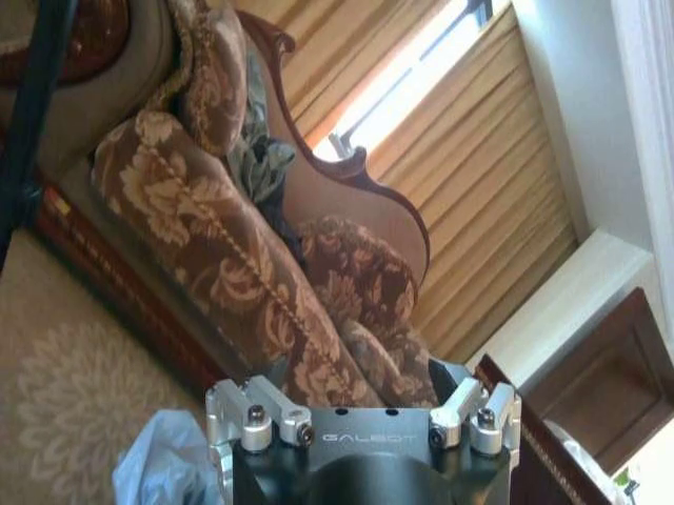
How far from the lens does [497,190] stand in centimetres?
291.5

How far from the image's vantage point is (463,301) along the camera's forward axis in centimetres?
324.3

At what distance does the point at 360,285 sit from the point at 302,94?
1072 millimetres

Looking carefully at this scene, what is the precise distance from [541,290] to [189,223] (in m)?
2.803

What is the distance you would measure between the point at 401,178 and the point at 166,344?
2.046m

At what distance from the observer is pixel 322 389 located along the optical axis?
1.105 m

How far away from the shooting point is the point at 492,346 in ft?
9.401

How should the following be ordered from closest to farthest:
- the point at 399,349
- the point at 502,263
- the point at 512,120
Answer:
1. the point at 399,349
2. the point at 512,120
3. the point at 502,263

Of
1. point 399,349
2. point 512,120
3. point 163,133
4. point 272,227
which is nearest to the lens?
point 163,133

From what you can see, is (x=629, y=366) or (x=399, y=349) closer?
(x=399, y=349)

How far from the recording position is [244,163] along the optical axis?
132.8 centimetres

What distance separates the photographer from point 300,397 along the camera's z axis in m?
1.070

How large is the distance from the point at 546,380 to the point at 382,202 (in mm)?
1415

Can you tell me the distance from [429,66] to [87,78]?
2.370 m

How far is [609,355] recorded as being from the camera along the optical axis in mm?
2319

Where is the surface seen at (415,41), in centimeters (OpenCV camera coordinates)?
(51.1, -112.3, 239.0)

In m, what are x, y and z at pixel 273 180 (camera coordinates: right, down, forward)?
(-0.288, -0.237, 1.434)

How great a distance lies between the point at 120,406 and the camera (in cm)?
88.0

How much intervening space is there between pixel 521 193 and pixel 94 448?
315.3 cm

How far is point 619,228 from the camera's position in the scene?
2605mm

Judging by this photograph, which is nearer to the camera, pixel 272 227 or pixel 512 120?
pixel 272 227

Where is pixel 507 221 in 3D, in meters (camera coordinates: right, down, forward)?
(1.453, -0.228, 3.021)

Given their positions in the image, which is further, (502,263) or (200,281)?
(502,263)
